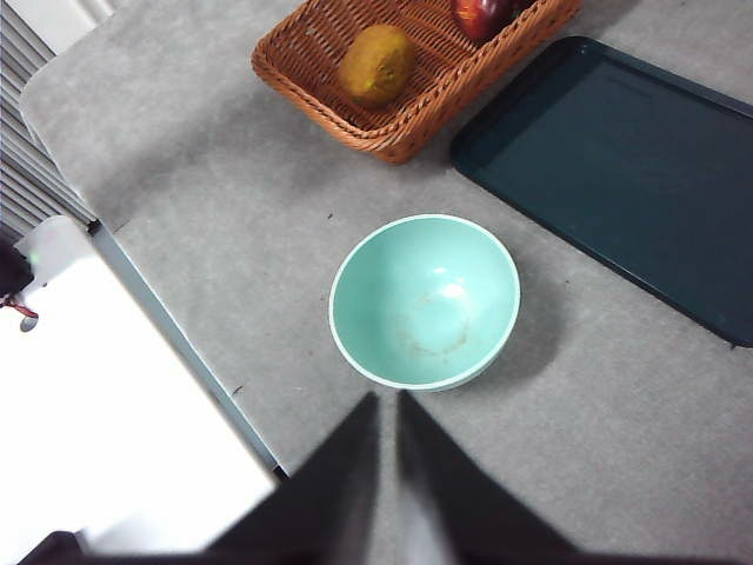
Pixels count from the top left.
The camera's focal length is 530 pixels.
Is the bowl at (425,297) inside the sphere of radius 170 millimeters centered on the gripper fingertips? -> No.
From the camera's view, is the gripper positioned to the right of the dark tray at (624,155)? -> No.
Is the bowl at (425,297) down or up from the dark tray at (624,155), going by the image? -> Down.
